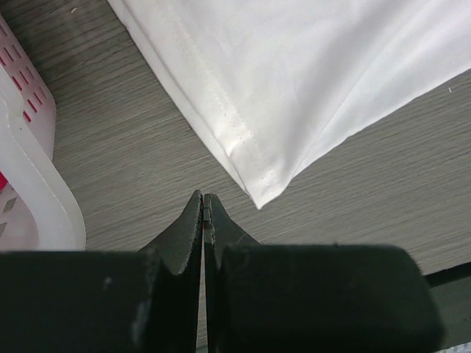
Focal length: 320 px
For the white basket seen at [2, 100] to get to the white cloth seen at [281, 56], it must be dragged across the image to the right.
toward the white cloth seen at [281, 56], the camera-relative depth direction for the white basket seen at [2, 100]: farther
